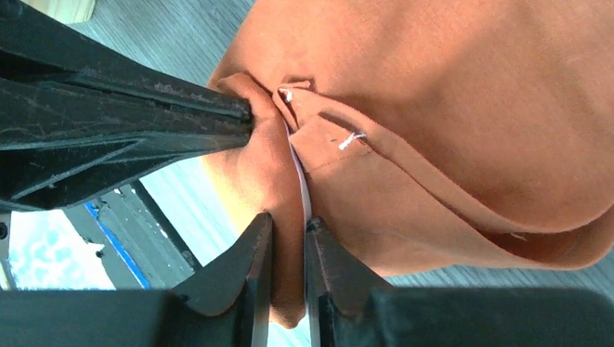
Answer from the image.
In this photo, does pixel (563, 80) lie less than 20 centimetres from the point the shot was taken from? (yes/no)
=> Yes
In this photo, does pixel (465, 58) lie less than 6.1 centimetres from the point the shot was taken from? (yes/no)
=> No
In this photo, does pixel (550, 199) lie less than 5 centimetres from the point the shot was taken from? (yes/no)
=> No
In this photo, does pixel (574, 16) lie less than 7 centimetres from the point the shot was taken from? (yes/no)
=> No
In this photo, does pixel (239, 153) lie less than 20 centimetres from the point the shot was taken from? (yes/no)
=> Yes
